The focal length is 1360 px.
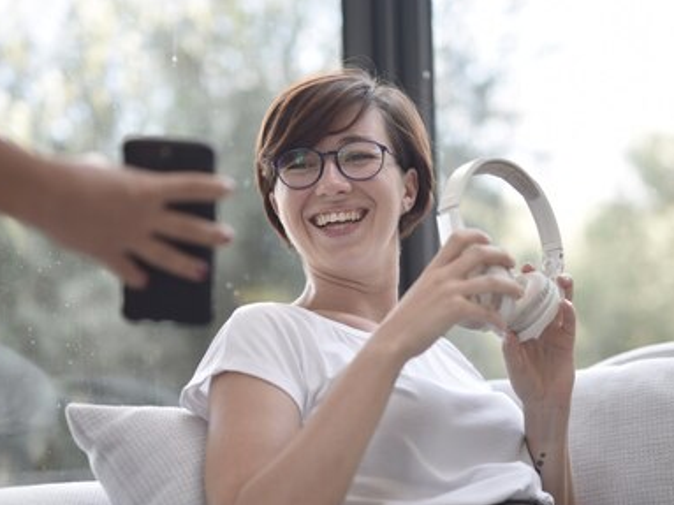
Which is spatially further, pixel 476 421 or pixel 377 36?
pixel 377 36

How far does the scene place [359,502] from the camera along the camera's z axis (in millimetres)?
1586

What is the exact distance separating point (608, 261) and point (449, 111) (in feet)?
1.51

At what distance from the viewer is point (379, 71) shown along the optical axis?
9.07 feet

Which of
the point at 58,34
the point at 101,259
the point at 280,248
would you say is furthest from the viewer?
the point at 280,248

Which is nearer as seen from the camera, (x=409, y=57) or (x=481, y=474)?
(x=481, y=474)

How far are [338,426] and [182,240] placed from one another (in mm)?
573

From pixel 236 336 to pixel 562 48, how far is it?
124 cm

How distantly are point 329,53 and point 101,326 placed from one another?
0.79 metres

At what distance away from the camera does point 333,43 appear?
2724mm

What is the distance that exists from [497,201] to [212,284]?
182 centimetres

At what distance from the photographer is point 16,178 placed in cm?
85

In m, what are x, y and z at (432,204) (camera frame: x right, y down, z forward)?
(0.14, -0.07, 2.03)

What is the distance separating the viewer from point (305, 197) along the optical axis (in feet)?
5.83

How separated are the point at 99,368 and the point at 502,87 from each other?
974 millimetres

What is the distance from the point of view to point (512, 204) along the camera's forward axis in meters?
2.66

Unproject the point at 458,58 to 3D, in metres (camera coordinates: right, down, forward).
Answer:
(0.24, -0.39, 2.73)

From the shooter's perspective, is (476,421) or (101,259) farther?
(476,421)

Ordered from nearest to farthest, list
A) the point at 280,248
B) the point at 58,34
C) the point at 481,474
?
the point at 481,474, the point at 58,34, the point at 280,248

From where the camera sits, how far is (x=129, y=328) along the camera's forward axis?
2.30 meters

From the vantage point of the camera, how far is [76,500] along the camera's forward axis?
1.66 m

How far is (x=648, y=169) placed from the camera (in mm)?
2480

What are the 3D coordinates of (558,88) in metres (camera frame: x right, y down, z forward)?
(0.42, -0.31, 2.60)
